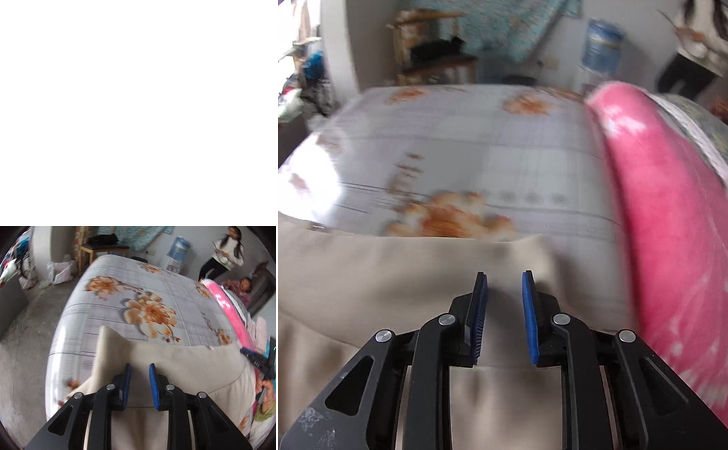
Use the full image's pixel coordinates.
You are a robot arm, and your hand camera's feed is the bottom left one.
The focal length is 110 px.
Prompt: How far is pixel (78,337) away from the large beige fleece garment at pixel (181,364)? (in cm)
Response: About 16.2 centimeters

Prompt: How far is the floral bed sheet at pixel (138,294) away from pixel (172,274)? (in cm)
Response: About 32.3 centimeters

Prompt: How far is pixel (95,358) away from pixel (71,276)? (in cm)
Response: About 126.7 centimeters

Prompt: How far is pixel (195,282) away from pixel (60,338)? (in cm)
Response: About 62.5 centimeters

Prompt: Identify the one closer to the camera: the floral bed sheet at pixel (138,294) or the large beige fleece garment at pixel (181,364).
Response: The large beige fleece garment

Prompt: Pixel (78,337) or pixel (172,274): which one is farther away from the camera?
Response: Pixel (172,274)

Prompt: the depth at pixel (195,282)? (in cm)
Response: About 44.9 centimeters

